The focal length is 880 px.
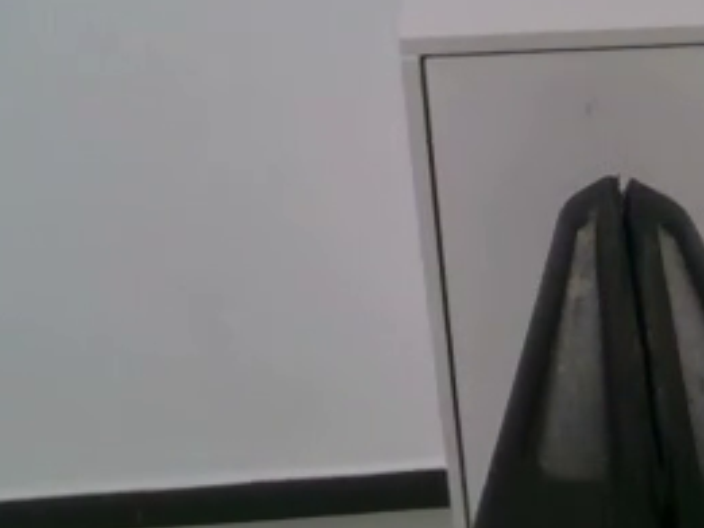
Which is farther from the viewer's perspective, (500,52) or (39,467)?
(39,467)

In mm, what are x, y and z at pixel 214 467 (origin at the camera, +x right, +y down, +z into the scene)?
(-141, 218, 1007)

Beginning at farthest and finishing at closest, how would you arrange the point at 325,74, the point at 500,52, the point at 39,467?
the point at 39,467 → the point at 325,74 → the point at 500,52

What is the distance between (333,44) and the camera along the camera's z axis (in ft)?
2.219

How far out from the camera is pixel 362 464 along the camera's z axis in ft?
3.262

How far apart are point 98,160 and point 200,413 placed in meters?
0.307

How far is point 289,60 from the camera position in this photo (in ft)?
2.259

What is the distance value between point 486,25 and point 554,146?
6.7 cm

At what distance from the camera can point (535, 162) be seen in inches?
16.39

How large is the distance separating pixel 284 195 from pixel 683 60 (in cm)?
44.0

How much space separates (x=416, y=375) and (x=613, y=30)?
56.6cm

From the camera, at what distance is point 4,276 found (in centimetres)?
84.8

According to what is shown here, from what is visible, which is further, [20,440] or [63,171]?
[20,440]

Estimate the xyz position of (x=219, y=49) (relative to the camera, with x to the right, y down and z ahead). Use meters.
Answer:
(-0.094, -0.159, 0.691)

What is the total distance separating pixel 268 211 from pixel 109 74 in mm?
162

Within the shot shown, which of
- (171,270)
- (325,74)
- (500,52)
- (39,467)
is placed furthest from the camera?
(39,467)

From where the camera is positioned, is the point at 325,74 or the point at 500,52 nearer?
the point at 500,52

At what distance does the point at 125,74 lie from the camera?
71.1 centimetres

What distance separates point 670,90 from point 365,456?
2.210 ft

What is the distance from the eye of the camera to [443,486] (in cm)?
99.7

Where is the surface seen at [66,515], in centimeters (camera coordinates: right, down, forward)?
(-30.2, 27.5, 105.7)

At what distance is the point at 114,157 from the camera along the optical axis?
2.491ft

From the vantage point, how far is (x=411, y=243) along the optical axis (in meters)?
0.790
